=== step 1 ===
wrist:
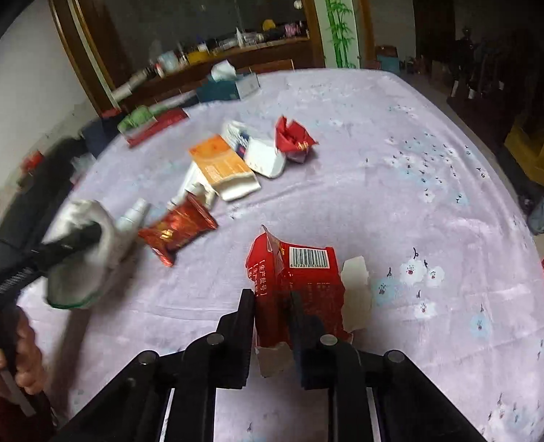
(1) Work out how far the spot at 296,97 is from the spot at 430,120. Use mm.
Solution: I get 274 millimetres.
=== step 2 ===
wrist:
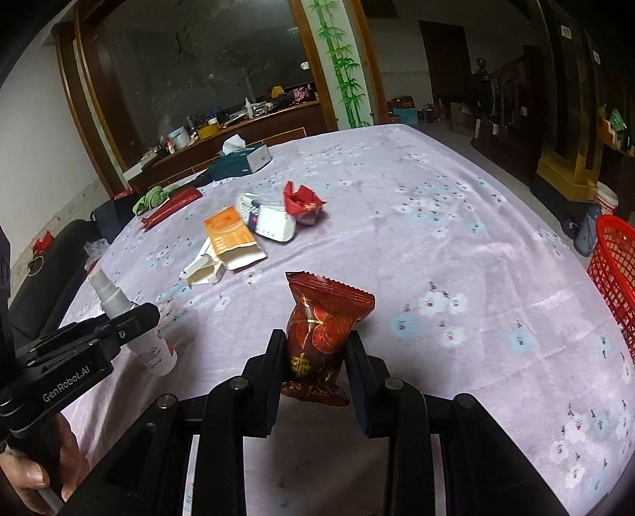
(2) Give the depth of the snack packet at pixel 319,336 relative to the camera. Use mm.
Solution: The snack packet at pixel 319,336 sits about 108 millimetres away.
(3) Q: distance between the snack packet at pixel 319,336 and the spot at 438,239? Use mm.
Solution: Roughly 183 millimetres in a straight line.
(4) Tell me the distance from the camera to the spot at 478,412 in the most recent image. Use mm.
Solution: The spot at 478,412 in the most recent image sits about 54 millimetres away.
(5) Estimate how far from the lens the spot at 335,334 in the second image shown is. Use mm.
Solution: Maybe 109 millimetres.
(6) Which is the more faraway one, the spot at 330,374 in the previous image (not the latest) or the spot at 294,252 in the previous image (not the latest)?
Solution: the spot at 294,252 in the previous image (not the latest)
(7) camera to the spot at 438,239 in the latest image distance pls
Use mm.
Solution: Close to 223 millimetres.
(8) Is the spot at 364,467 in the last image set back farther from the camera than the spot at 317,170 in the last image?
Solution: No
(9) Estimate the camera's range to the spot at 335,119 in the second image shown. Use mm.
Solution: 974 millimetres, roughly.
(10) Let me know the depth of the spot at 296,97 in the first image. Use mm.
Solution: Maybe 425 millimetres.
